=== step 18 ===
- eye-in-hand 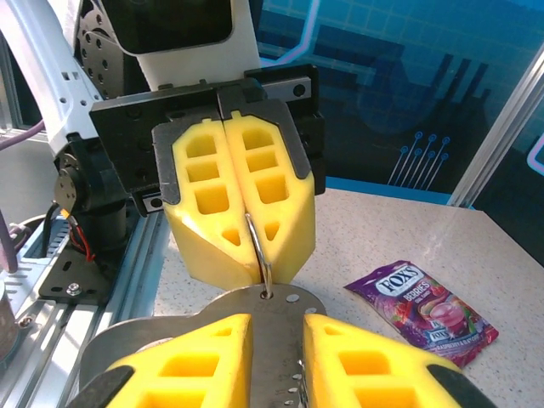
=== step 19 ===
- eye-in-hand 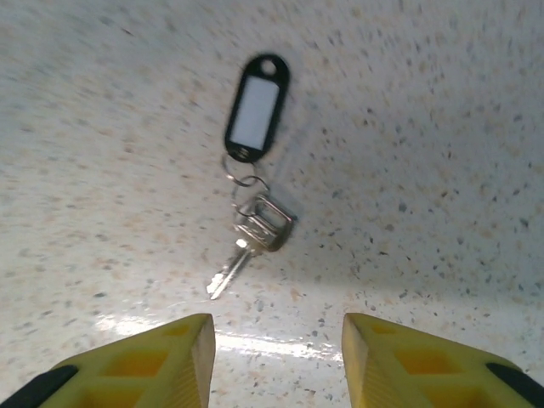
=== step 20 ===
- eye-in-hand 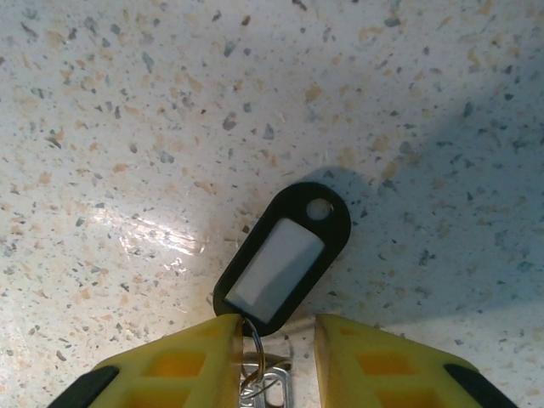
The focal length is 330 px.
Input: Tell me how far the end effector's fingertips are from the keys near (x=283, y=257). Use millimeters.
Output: approx. 22 mm
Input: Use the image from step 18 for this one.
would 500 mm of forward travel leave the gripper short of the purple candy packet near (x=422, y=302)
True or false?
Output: false
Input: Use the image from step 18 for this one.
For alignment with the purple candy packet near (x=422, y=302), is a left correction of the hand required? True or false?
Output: false
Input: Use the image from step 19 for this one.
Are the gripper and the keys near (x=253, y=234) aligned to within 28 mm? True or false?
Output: true
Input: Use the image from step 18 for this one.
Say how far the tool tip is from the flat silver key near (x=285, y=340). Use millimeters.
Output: approx. 7 mm
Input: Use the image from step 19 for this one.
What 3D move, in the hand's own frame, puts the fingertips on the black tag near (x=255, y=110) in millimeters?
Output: left 10 mm; up 45 mm; forward 83 mm
